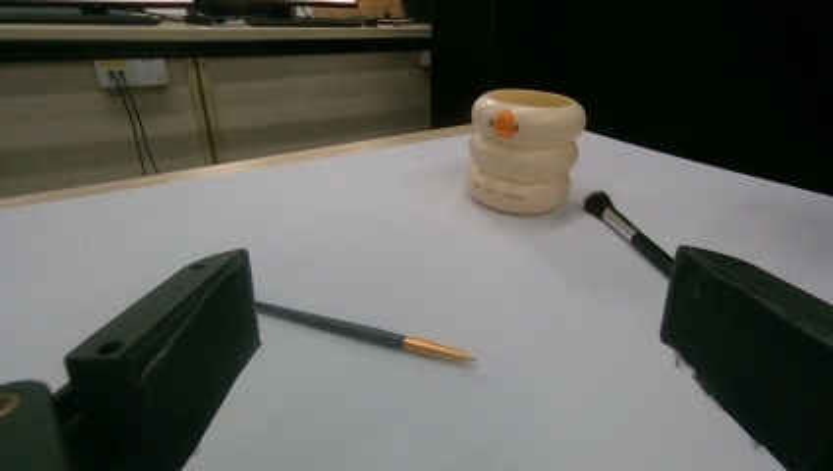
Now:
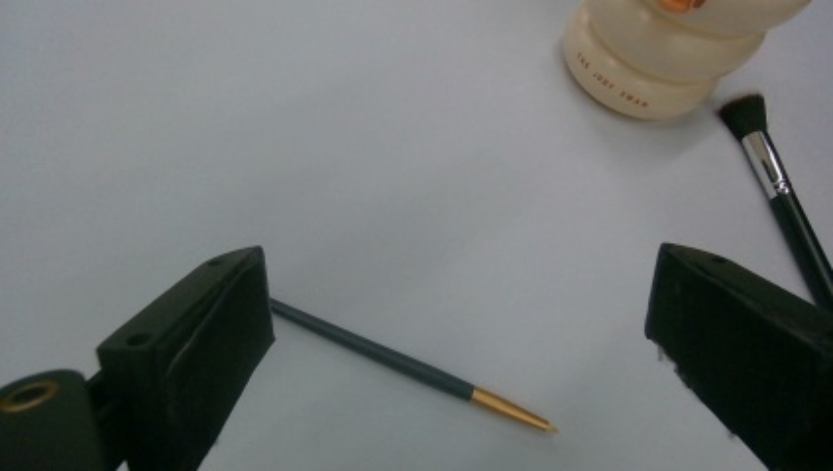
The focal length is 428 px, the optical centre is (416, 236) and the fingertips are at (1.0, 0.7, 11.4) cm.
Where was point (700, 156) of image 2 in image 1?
[574, 228]
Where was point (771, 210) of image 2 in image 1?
[631, 246]
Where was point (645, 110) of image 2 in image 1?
[524, 204]
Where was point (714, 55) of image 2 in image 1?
[551, 159]
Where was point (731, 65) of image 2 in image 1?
[567, 165]
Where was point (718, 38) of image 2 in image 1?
[546, 149]
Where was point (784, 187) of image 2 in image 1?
[635, 231]
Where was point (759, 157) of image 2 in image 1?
[614, 222]
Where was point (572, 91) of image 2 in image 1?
[478, 208]
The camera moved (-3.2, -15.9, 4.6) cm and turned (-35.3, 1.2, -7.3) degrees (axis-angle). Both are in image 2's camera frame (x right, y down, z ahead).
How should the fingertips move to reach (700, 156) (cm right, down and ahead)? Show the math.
In image 1: (574, 228)
Lens distortion: small
Without the rotation = (574, 228) rotated by (35.3, -1.2, 7.3) degrees = (616, -49)
Shift in y = -49 - 156 = -205 px
Pixels from centre = -49 - 236 = -285 px
Depth = (focal length * move down - pixels from centre * move ahead) / shift = (428 * (-15.9) - (-285) * 4.6) / (-205) = (-6805.2 - (-1311)) / (-205) = -5494.2 / (-205) = 26.8 cm
Right of the camera: about 18.0 cm
Down from the camera: about -5.1 cm
Offset = (right, down, depth) - fingertips = (18.0, -5.1, 26.8) - (1.0, 0.7, 11.4) = (17.0, -5.8, 15.4) cm
Between the fingers? no
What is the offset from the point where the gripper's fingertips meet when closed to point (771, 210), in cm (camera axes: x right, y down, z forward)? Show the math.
In image 1: (631, 246)
Lens distortion: small
Without the rotation = (631, 246) rotated by (35.3, -1.2, 7.3) degrees = (672, -14)
Shift in y = -14 - 210 = -224 px
Pixels from centre = -14 - 236 = -250 px
Depth = (focal length * move down - pixels from centre * move ahead) / shift = (428 * (-15.9) - (-250) * 4.6) / (-224) = (-6805.2 - (-1150)) / (-224) = -5655.2 / (-224) = 25.2 cm
Right of the camera: about 21.1 cm
Down from the camera: about -1.5 cm
Offset = (right, down, depth) - fingertips = (21.1, -1.5, 25.2) - (1.0, 0.7, 11.4) = (20.1, -2.2, 13.8) cm
Between the fingers? no
